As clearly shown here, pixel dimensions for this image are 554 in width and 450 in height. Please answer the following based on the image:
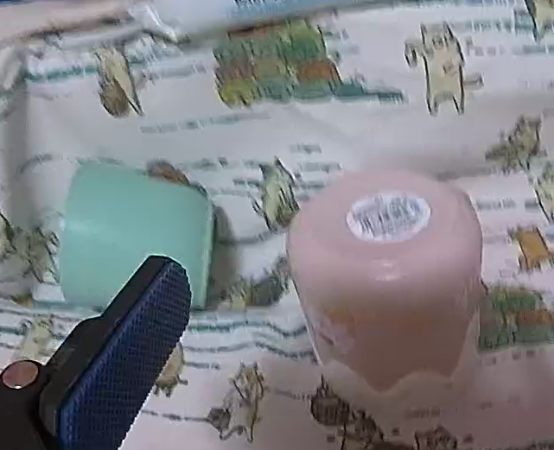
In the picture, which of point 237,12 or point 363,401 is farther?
point 237,12

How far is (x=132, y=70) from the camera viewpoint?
0.312 m

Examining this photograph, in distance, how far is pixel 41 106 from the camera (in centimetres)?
33.2

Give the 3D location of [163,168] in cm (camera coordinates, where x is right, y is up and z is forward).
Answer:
(-7.7, 3.5, 35.5)

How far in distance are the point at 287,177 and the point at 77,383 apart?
0.265m

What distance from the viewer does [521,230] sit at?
1.045 feet

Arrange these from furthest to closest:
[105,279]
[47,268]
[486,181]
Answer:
1. [47,268]
2. [486,181]
3. [105,279]

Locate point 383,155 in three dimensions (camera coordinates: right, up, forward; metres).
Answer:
(0.064, 0.041, 0.314)

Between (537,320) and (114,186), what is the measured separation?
25.4cm

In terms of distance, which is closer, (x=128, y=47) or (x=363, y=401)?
(x=363, y=401)

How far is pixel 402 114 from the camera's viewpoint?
11.66 inches

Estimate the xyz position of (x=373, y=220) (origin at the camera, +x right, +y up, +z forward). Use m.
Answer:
(0.039, 0.002, 0.215)

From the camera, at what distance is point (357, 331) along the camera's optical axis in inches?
8.21

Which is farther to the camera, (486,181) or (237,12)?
(486,181)

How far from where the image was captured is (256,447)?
0.240 metres

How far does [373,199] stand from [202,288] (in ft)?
0.446

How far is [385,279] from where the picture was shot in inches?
7.73

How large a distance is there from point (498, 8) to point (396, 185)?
12.9cm

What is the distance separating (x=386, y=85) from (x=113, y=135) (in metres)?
0.181

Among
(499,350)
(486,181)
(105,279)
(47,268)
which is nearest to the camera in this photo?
(499,350)

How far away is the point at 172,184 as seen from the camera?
1.110ft

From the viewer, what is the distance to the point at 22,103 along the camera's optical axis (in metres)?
0.327

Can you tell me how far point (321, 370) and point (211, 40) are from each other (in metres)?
0.191
